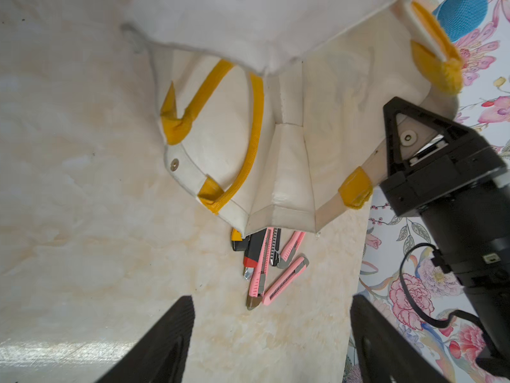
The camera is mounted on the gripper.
Is the separation between the yellow handle at pixel (213, 197) and the tool tip below 10 centimeters? -> no
